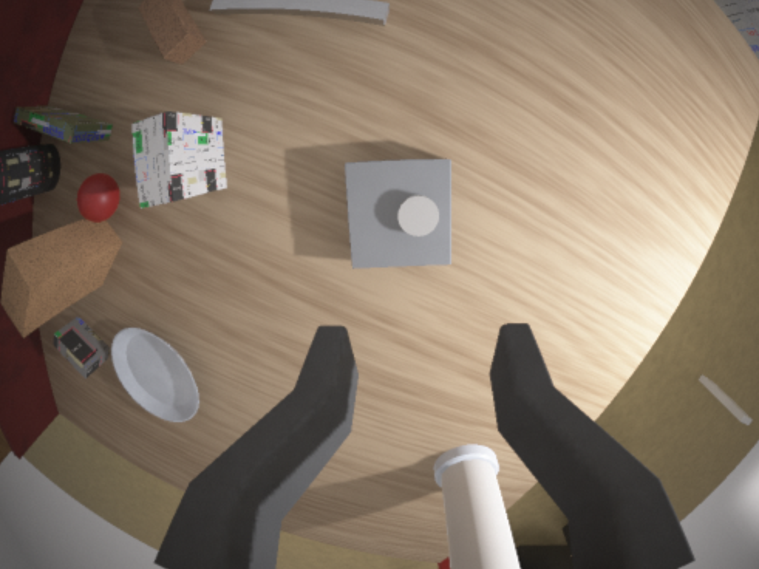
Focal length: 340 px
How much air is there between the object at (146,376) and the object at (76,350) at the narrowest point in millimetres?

20 mm

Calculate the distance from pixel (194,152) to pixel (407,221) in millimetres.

189 mm

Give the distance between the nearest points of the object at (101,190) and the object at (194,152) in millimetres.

96 mm

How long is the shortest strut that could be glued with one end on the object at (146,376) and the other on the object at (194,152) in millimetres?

174 mm

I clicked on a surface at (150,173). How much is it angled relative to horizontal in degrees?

0 deg

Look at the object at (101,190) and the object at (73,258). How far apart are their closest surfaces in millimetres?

8 mm

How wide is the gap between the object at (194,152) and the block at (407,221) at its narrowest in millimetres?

122 mm

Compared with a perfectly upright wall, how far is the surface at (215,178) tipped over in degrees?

0 deg

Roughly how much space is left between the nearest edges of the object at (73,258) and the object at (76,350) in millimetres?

90 mm

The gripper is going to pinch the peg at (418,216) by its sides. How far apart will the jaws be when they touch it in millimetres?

34 mm

